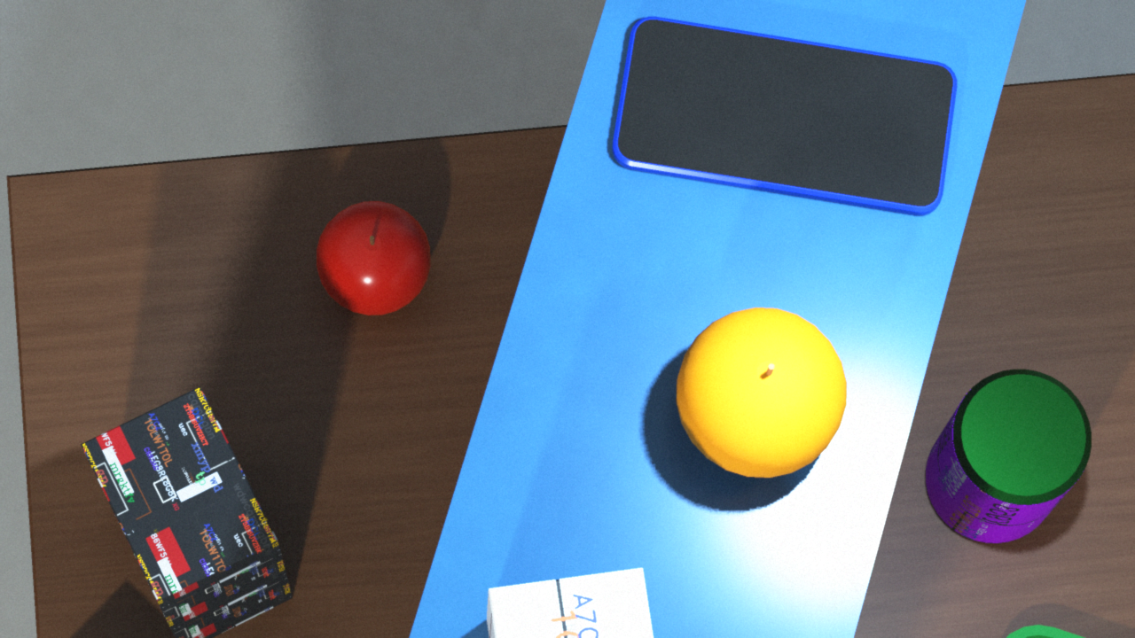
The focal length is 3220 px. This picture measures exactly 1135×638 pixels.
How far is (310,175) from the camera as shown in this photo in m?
1.84

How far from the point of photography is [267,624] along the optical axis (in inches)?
69.75

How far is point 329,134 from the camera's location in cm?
278.6

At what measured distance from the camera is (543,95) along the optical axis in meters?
2.80

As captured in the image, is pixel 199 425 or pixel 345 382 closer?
pixel 199 425

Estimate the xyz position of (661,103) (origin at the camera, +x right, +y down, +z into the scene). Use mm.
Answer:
(41, -95, 1416)

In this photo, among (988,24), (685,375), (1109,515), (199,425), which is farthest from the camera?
(1109,515)

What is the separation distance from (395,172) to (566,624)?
59.7 centimetres

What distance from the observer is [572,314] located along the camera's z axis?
55.04 inches

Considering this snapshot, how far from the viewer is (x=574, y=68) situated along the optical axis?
2809 mm

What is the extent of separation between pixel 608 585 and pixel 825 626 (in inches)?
4.65

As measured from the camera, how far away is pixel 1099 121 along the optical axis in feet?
6.12

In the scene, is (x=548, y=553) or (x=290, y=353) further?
(x=290, y=353)

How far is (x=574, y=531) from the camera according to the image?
137.3 cm

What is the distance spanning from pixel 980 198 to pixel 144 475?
524 mm

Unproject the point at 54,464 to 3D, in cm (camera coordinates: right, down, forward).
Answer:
(-28.5, 8.1, 179.1)

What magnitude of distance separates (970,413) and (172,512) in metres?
0.42
